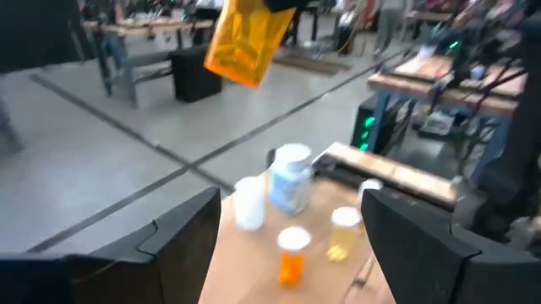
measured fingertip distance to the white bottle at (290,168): 0.233 m
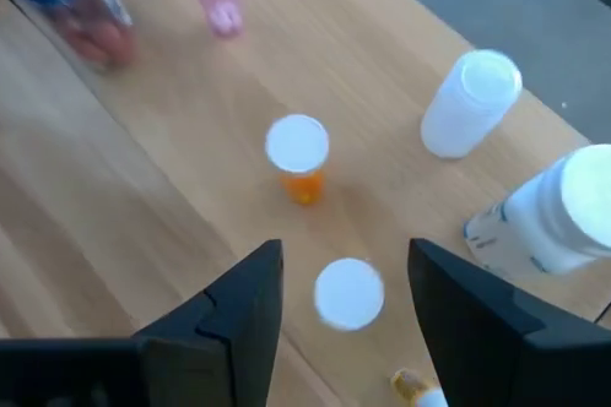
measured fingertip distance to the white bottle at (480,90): 0.111 m
